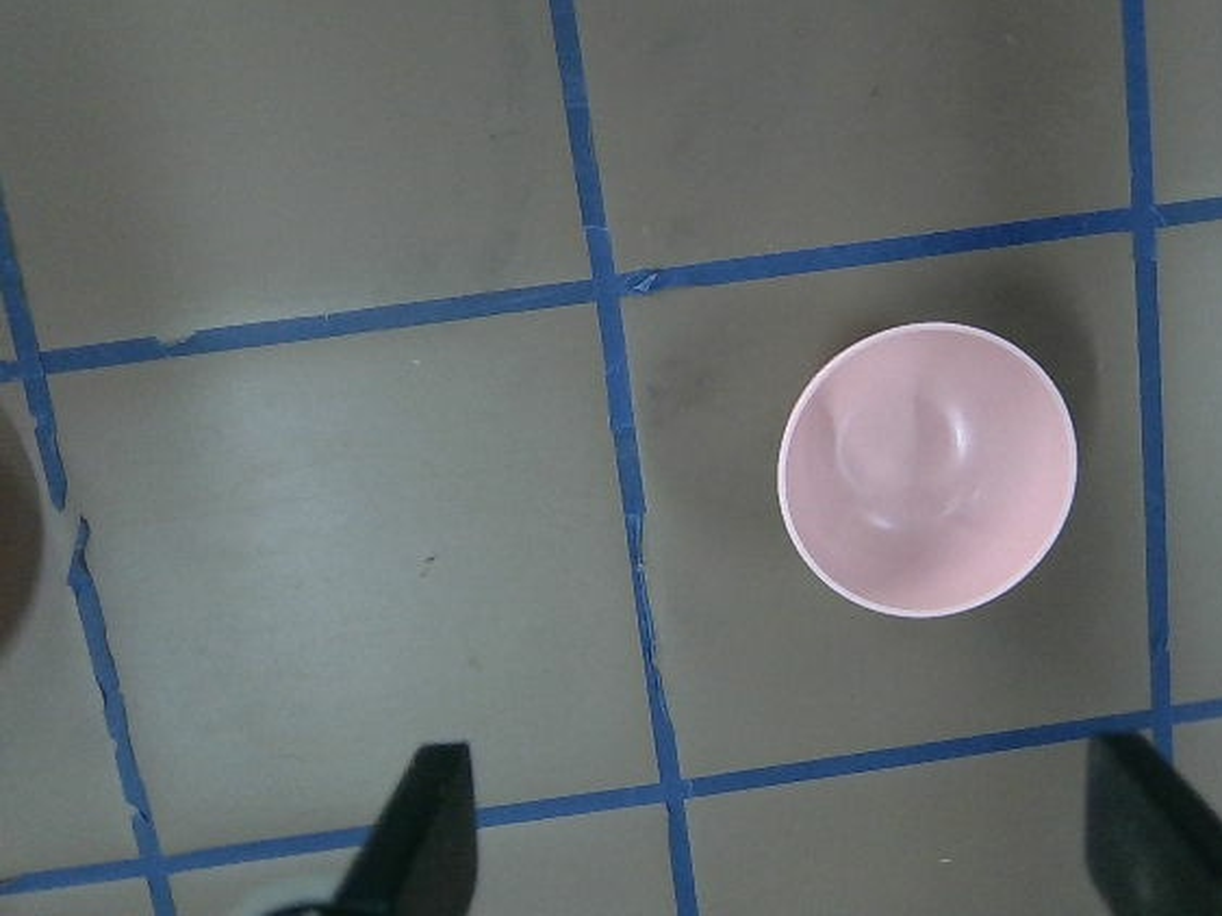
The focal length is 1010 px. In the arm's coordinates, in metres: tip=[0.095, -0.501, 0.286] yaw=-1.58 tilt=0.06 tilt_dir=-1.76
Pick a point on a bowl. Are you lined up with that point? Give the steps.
Bowl: pixel (927, 443)
Spot straight below the gripper: (690, 455)
Gap right in the image: about 0.106 m
Gap up in the image: about 0.002 m
Image right, in the arm's axes = (cos(yaw), sin(yaw)) = (cos(-1.58), sin(-1.58)) = (-0.009, -1.000)
Image up, in the arm's axes = (-sin(yaw), cos(yaw)) = (1.000, -0.009)
Move = gap right * image right + gap up * image up = 0.106 * (-0.009, -1.000) + 0.002 * (1.000, -0.009) = (0.001, -0.106) m
Goal = tip + move = (0.095, -0.501) + (0.001, -0.106) = (0.096, -0.607) m
Length of the move = sqrt(0.001^2 + (-0.106)^2) = 0.106 m
Lined up (within 0.02 m)? 0.106 >= 0.02, so no
